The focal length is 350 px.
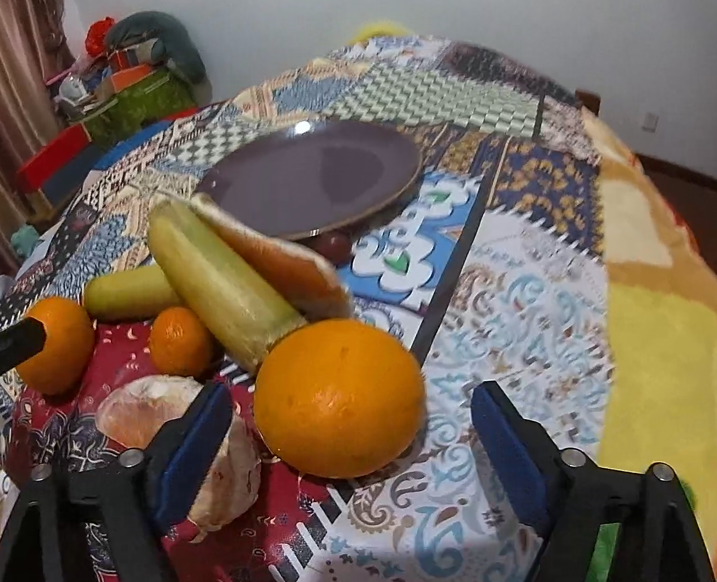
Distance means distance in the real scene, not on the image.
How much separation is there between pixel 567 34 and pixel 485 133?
1.255 meters

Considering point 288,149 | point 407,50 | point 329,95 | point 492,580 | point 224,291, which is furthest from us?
point 407,50

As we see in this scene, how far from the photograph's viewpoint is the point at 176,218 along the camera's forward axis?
0.531ft

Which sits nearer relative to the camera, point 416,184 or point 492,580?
point 492,580

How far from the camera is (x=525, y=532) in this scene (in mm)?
93

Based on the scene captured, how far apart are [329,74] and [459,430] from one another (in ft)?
1.795

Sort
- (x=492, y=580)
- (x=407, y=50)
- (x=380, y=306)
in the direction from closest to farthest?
1. (x=492, y=580)
2. (x=380, y=306)
3. (x=407, y=50)

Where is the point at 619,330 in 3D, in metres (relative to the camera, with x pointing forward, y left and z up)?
(0.162, -0.153, -0.022)

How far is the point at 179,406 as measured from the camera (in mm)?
128

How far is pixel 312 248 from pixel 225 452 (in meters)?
0.134

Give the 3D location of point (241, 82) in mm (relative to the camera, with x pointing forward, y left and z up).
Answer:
(1411, 556, 1011)

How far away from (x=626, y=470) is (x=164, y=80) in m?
1.893

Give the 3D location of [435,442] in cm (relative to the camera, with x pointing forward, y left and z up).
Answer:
(12.6, -3.0, -5.9)

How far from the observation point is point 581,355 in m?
0.149

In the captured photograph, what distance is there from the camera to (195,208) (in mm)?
172

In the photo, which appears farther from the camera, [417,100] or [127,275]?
[417,100]

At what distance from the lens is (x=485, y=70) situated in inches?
18.51

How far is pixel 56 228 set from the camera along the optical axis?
0.659m

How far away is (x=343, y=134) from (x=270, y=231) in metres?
0.144

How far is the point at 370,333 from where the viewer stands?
0.417 feet

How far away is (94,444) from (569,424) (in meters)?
0.228

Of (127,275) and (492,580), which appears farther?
(127,275)

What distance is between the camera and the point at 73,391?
157 mm
